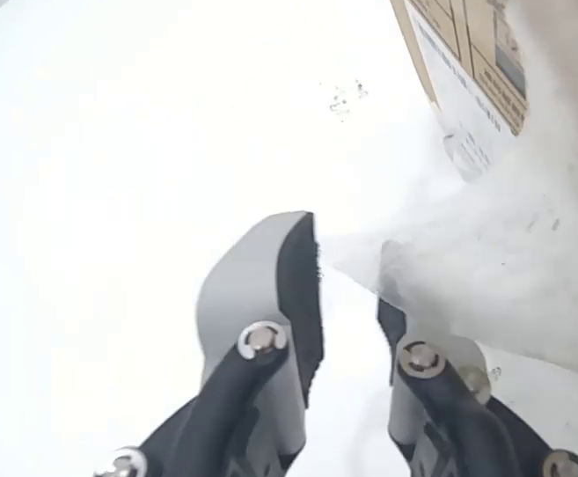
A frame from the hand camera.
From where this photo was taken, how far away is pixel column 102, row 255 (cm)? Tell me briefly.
Roughly 30.6 cm from the viewpoint.
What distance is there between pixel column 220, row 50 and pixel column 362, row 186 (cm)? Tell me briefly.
Approximately 14.7 cm.
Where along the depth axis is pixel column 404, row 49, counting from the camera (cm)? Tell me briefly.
Its depth is about 23.0 cm.
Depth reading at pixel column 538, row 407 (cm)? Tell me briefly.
Around 16.7 cm.
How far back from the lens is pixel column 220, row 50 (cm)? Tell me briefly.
Approximately 29.3 cm.
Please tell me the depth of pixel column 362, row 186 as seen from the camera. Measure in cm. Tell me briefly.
Around 22.6 cm.
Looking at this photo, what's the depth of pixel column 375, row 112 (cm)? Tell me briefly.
Roughly 23.1 cm from the viewpoint.
